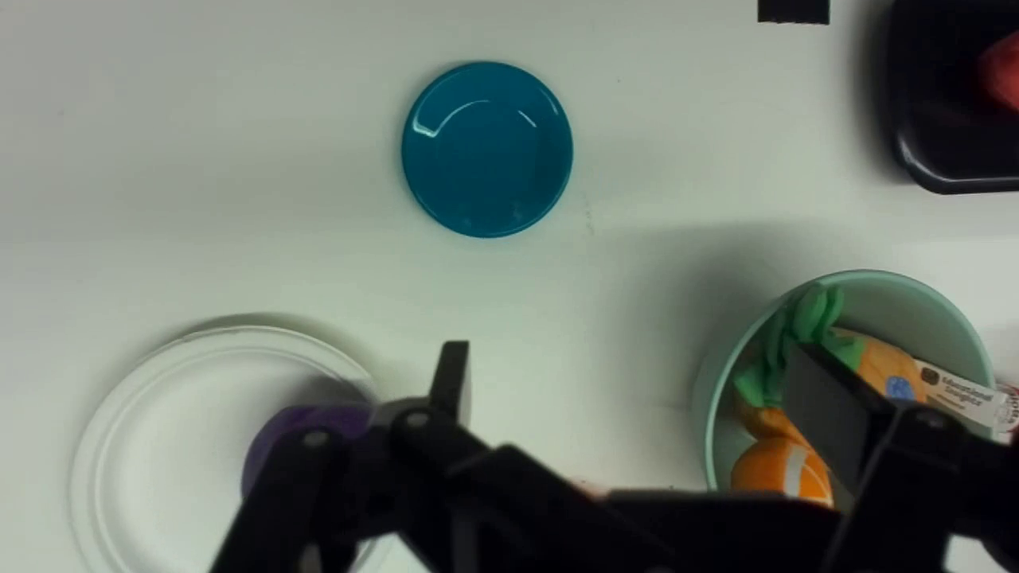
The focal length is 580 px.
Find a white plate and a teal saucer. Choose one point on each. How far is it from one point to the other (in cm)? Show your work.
White plate: at (160, 446), depth: about 32.8 cm
Teal saucer: at (487, 151), depth: about 34.4 cm
Gap in the image plane: about 24.9 cm
Depth gap = 34.4 - 32.8 = 1.6 cm
Total distance = sqrt(gap in the image plane^2 + depth gap^2) = sqrt(24.9^2 + 1.6^2) = 25.0 cm
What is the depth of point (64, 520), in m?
0.326
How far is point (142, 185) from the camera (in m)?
0.320
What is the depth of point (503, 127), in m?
0.344
